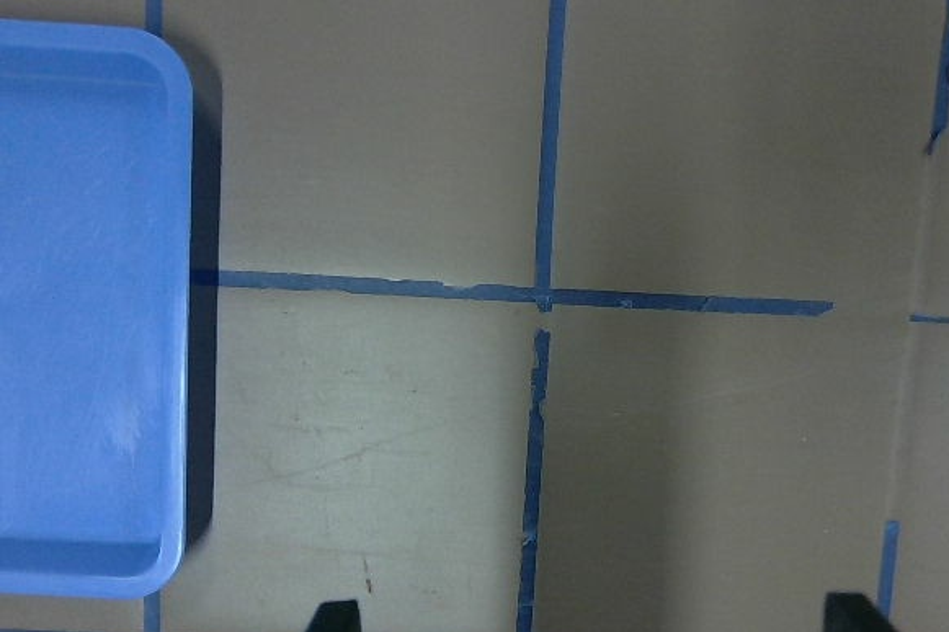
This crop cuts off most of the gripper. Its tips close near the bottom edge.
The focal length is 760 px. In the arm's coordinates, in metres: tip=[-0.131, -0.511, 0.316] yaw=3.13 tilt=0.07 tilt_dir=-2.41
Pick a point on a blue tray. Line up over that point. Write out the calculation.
Blue tray: pixel (95, 100)
Going straight down, the gripper lands at: (526, 397)
Error right in the picture ~ -0.254 m
Error up in the picture ~ 0.185 m
Picture right, in the arm's axes = (cos(yaw), sin(yaw)) = (cos(3.13), sin(3.13)) = (-1.000, 0.012)
Picture up, in the arm's axes = (-sin(yaw), cos(yaw)) = (-0.012, -1.000)
Move = error right * picture right + error up * picture up = -0.254 * (-1.000, 0.012) + 0.185 * (-0.012, -1.000) = (0.252, -0.188) m
Goal = tip + move = (-0.131, -0.511) + (0.252, -0.188) = (0.121, -0.699) m
Length of the move = sqrt(0.252**2 + (-0.188)**2) = 0.314 m
Lined up before moving (within 0.02 m)? 0.314 >= 0.02, so no
